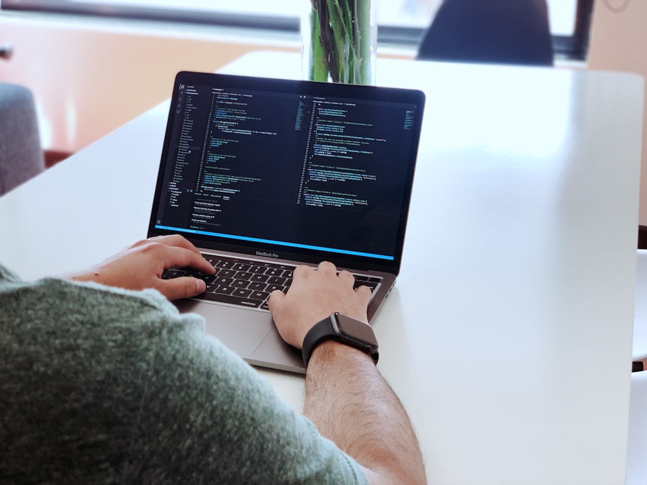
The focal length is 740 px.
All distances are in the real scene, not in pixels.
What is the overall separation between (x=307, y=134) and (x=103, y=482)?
0.66 meters

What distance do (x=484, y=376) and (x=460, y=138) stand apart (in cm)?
80

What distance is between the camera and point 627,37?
2.60m

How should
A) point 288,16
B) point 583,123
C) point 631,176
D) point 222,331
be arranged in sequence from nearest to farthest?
point 222,331 → point 631,176 → point 583,123 → point 288,16

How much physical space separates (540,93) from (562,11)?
1365mm

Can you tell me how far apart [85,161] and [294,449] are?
3.42 feet

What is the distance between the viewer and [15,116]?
266 cm

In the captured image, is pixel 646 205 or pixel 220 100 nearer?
pixel 220 100

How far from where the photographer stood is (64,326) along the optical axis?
0.46m

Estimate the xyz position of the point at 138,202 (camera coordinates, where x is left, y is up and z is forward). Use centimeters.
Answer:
(31, 7, 123)

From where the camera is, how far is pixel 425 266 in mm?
1036

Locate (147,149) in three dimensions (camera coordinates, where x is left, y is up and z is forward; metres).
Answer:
(0.35, 0.19, 1.46)

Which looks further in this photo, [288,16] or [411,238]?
[288,16]

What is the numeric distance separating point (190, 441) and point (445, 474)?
292 millimetres

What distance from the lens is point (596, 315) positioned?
90cm

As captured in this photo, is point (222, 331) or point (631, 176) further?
point (631, 176)

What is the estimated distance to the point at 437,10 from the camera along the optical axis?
7.68 feet

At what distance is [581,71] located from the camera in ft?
6.48

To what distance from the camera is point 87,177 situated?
1.34 metres

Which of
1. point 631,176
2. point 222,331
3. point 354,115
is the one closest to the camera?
point 222,331

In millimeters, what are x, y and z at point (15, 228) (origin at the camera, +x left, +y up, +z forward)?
(474, 21, 1134)

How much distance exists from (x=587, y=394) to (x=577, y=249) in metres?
0.36

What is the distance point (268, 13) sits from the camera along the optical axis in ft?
10.5
